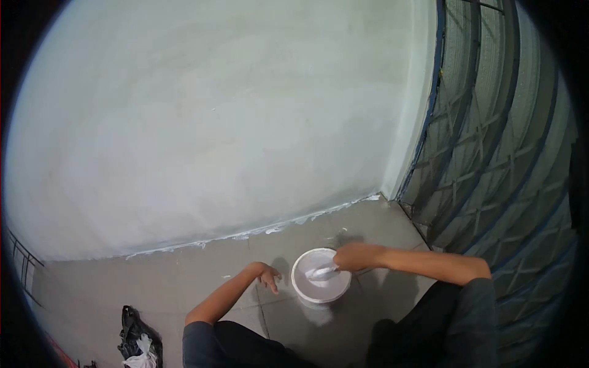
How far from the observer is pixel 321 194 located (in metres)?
0.85

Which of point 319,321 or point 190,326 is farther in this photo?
point 319,321

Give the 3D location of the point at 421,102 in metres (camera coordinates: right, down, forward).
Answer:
(0.484, -0.324, 0.552)

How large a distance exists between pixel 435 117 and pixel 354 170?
0.44 meters

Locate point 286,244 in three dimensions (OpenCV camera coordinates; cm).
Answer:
(-4.0, 25.3, 81.8)

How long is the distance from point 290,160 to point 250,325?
2.106 feet

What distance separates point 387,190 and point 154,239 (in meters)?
1.22

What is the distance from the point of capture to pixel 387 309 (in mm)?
542

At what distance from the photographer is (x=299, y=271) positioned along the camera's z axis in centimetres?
69.2

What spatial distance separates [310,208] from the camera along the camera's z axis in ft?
2.96

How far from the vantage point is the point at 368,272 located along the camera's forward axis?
66.9cm

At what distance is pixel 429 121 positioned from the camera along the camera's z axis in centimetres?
59.2

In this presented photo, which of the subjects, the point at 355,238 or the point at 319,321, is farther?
the point at 355,238

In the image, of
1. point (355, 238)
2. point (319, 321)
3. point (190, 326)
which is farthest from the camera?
point (355, 238)

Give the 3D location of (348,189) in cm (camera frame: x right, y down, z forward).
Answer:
(25.8, 1.2, 89.0)

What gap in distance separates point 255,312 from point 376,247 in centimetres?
53.8

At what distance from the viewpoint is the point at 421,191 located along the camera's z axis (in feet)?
2.62

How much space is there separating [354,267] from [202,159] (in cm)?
54.1

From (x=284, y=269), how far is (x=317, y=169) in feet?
1.41

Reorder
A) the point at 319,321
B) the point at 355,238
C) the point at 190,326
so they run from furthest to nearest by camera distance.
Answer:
the point at 355,238 → the point at 319,321 → the point at 190,326

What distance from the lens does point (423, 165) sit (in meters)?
0.73

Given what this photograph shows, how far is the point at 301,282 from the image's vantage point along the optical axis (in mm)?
679
